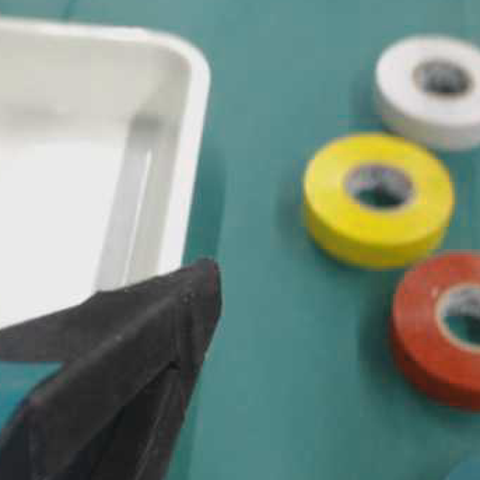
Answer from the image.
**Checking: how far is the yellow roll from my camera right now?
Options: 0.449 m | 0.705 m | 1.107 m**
0.449 m

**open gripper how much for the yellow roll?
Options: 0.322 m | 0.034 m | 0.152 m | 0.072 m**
0.072 m

